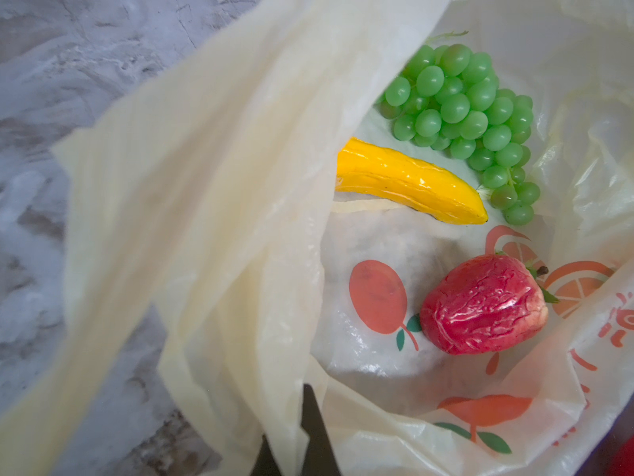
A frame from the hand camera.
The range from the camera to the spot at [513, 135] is 207 millimeters.
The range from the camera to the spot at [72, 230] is 116 millimeters.
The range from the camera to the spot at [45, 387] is 94 millimeters.
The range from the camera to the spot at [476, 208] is 189 millimeters.
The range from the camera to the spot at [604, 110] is 187 millimeters.
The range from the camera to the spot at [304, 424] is 72 millimeters.
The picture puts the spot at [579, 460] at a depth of 117 millimeters.
